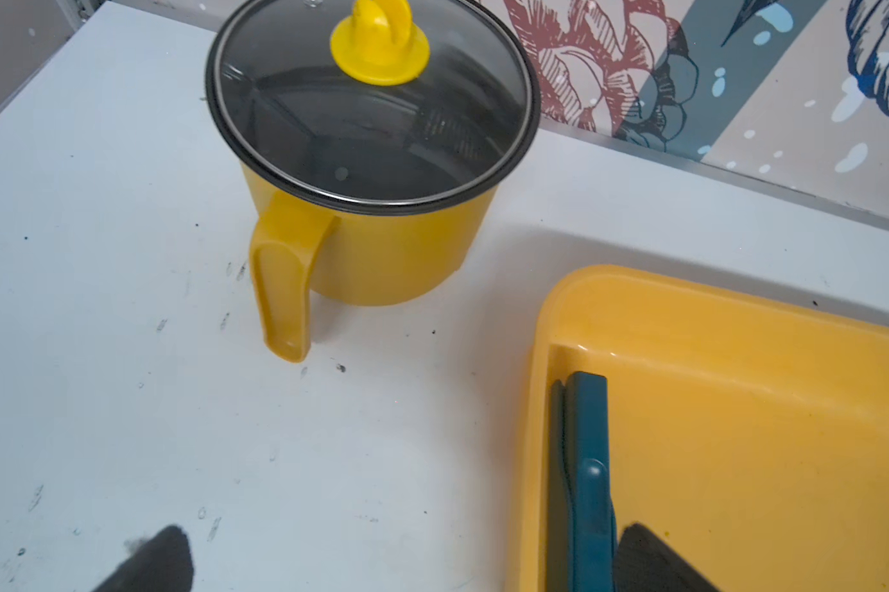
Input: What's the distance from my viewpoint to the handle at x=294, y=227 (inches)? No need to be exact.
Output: 7
